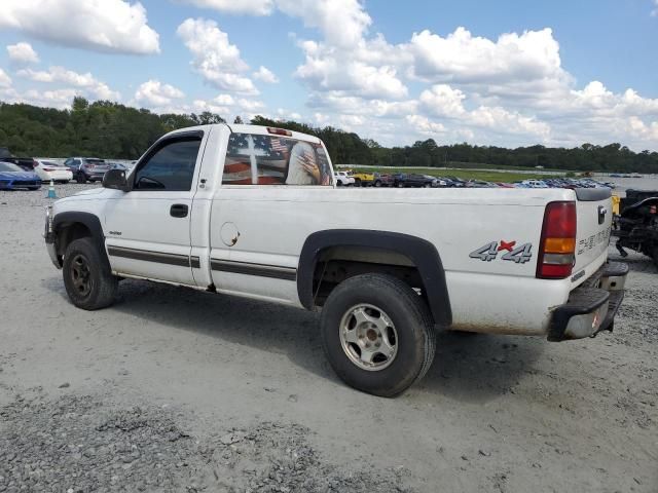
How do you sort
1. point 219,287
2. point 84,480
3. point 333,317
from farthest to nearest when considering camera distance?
point 219,287
point 333,317
point 84,480

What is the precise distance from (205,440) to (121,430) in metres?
0.51

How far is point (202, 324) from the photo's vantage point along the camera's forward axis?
17.5ft

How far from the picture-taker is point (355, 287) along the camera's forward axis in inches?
143

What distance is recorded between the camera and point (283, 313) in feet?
18.8

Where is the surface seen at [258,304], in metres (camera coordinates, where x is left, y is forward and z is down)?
(0.80, 6.04, 0.66)

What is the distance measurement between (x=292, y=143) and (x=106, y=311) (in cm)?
268

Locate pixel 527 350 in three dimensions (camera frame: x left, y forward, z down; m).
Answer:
(-1.73, 4.65, 0.91)

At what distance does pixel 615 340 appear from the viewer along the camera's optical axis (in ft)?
16.2

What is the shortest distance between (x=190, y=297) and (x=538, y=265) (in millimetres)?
4382

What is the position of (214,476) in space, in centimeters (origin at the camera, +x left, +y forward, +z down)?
(58, 271, 117)

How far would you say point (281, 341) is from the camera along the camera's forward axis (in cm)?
486

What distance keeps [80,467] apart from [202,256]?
6.61 feet

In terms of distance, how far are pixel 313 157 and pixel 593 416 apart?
3394 millimetres

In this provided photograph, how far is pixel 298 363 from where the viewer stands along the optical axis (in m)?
4.33

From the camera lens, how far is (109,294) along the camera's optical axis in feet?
18.3

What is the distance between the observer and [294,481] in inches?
106

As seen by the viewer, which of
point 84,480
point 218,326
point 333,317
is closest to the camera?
point 84,480

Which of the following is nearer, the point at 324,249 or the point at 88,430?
the point at 88,430

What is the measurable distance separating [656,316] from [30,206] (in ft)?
56.5

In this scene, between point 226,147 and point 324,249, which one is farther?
point 226,147

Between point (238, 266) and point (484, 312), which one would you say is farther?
point (238, 266)

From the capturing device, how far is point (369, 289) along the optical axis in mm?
3543
